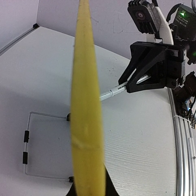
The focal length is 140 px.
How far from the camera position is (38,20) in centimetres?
63.0

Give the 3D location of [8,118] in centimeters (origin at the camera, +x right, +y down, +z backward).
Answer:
(-22.7, 5.5, -30.2)

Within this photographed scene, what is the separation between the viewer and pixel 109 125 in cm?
39.2

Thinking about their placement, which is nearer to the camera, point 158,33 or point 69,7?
point 158,33

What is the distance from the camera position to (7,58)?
0.423m

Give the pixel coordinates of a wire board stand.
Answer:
[28, 147]

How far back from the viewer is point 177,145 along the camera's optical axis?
1.376ft

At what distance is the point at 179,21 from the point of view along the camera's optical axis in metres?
0.200

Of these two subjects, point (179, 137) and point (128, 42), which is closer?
point (179, 137)

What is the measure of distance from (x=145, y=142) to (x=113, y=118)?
0.408ft

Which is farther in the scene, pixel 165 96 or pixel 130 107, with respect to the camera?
pixel 165 96

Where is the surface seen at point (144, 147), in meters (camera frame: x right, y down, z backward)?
(0.139, 0.146, -0.381)

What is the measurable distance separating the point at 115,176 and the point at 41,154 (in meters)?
0.185

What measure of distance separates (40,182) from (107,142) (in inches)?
7.73

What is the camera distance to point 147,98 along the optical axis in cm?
51.8

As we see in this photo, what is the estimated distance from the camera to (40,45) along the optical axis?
521mm

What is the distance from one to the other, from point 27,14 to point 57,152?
0.623 meters

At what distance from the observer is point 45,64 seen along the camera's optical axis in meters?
0.460
